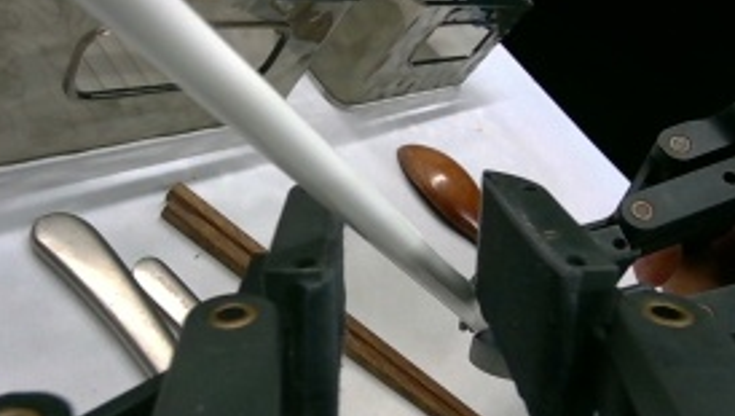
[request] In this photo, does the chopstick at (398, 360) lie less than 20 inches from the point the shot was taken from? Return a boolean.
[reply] True
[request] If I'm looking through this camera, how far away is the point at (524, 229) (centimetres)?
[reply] About 8.5 centimetres.
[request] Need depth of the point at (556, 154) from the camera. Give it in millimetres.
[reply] About 450 millimetres.
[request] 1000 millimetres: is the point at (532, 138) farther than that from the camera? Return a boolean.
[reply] False
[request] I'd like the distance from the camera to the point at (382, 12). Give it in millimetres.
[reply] About 285 millimetres.
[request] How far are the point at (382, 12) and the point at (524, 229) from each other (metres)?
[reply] About 0.224 metres.
